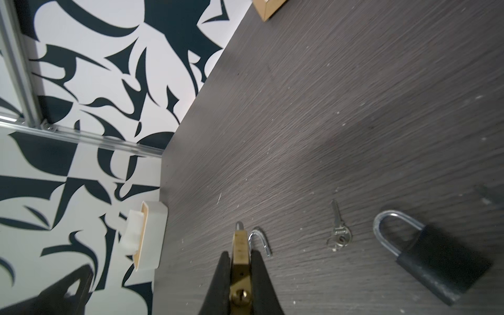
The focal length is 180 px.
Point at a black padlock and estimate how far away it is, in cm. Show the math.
Position in the image: (447, 267)
Opposite edges: (407, 271), (441, 232)
Size in pixels = √((441 − 407)² + (271 − 232)²) = 52 px
Physical size ≈ 3.1 cm
Distance from the camera = focal length × physical size / size in pixels = 180 × 3.1 / 52 = 10.7 cm
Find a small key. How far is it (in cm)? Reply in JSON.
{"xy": [340, 239], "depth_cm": 15.7}
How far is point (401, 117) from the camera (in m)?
0.138
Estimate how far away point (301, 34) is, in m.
0.239
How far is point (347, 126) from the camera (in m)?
0.169
